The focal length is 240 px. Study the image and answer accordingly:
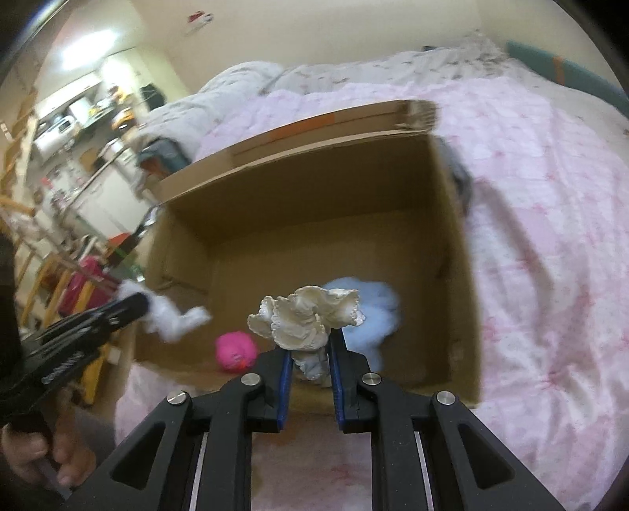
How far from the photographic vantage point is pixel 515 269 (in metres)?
0.18

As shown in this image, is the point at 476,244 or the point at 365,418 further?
the point at 476,244

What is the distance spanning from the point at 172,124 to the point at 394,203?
22.66 inches

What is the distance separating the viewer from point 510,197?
21.3 centimetres

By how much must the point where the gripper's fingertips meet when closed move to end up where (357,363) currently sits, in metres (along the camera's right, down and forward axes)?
(0.016, -0.001, -0.041)

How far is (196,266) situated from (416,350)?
26.6cm

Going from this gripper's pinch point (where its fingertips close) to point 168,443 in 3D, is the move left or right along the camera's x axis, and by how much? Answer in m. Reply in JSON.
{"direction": "left", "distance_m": 0.040}

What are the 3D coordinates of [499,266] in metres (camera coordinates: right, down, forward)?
(0.194, -0.006, 0.196)

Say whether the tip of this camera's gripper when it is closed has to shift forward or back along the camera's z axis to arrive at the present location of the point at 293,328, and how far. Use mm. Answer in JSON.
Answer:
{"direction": "back", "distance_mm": 30}

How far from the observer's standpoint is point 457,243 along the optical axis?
0.13 metres

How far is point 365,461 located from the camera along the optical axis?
0.466 feet

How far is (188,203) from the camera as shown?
0.787ft

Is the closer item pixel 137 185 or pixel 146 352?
pixel 146 352

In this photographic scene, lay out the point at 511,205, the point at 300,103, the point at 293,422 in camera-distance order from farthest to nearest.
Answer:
the point at 300,103 → the point at 511,205 → the point at 293,422

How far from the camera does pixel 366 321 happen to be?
0.17 m

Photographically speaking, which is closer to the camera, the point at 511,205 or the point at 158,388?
the point at 511,205

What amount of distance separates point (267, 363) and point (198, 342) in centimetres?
22.3

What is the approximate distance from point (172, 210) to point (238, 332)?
0.537 ft

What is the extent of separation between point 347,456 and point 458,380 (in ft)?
0.34

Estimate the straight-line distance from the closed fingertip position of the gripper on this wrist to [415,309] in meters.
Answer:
0.12

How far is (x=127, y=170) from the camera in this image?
1936 millimetres

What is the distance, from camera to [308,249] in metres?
0.27

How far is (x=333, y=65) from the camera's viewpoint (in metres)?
0.86

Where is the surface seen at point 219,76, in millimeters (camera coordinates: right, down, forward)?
(-468, -989, 849)

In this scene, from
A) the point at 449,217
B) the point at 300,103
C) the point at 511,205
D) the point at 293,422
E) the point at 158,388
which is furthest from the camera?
the point at 300,103

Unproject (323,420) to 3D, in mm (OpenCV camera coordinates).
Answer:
(9, 123, 174)

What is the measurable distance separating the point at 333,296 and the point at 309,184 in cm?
14.6
